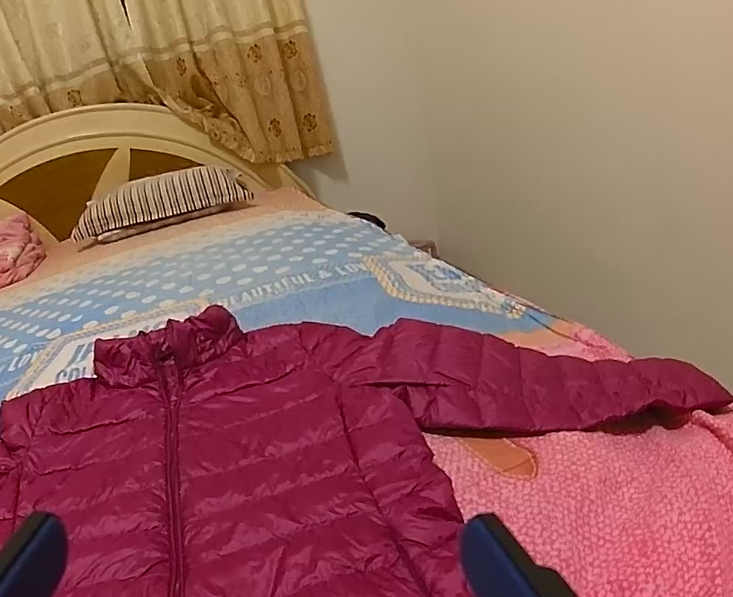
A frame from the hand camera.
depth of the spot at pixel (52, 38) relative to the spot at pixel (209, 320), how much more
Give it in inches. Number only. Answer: 36
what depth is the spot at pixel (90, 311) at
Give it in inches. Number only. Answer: 28
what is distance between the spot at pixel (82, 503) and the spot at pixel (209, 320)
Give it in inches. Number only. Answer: 10
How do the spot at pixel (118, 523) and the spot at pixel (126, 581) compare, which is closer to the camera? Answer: spot at pixel (126, 581)
